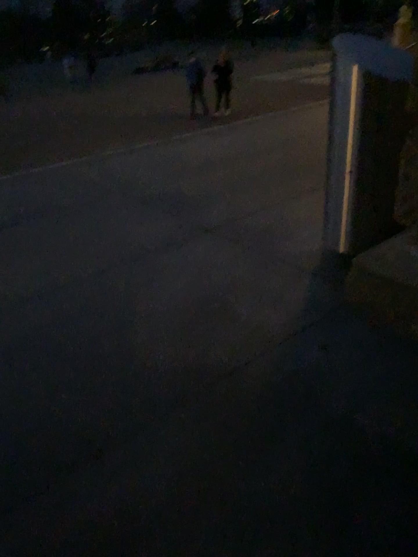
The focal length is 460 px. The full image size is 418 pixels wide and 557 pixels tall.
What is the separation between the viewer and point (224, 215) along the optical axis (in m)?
3.69

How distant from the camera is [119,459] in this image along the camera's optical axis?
5.59 ft

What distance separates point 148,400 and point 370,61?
199cm

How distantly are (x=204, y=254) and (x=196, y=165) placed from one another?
214 cm

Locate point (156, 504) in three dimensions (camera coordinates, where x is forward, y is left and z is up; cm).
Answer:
(153, 17, -77)

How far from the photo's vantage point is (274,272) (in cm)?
281

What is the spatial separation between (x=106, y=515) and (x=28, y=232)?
106 inches

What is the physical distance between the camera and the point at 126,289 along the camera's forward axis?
9.10 feet

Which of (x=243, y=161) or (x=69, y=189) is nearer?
(x=69, y=189)

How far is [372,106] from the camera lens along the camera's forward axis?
243 cm

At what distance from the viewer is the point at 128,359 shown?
2213 millimetres

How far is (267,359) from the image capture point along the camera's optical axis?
7.00ft

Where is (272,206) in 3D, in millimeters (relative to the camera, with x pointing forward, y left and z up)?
(3770, -521, 535)

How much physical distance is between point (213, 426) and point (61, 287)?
1499 mm

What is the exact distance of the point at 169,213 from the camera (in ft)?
12.5

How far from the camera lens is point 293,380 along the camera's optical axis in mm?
1994

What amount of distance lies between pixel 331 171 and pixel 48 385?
6.56ft

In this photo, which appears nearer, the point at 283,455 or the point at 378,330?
the point at 283,455

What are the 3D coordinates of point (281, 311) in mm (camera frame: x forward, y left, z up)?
(2457, -386, -205)

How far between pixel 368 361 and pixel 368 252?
24.4 inches

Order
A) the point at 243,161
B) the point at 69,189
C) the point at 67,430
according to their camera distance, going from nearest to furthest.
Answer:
the point at 67,430 → the point at 69,189 → the point at 243,161

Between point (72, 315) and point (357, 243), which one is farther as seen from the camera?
point (357, 243)

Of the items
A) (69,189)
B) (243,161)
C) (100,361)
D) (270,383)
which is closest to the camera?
(270,383)
